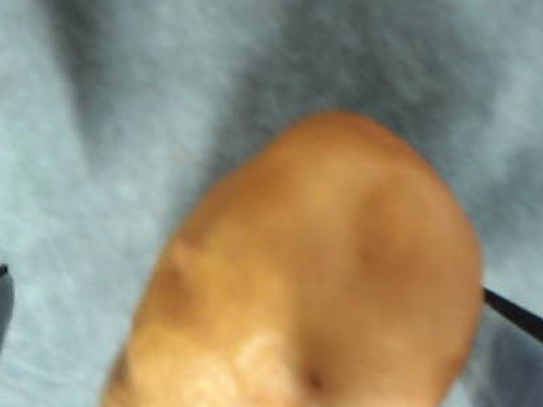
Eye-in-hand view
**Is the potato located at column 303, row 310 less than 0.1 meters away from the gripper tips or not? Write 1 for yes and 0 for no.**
1

